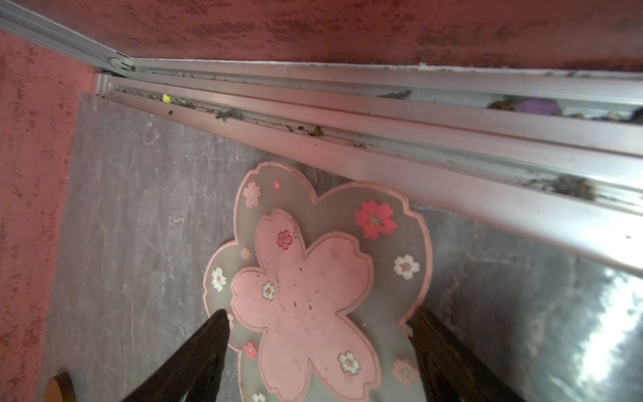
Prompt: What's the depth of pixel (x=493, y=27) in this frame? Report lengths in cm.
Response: 9.9 cm

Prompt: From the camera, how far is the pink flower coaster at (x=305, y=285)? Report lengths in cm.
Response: 12.2 cm

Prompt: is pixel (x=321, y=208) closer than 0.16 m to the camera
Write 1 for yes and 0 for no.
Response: 1

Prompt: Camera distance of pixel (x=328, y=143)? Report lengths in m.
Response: 0.142 m

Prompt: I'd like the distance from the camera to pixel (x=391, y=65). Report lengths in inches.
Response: 6.0 in

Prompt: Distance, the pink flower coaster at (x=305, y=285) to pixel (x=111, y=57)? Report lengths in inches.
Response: 18.8 in

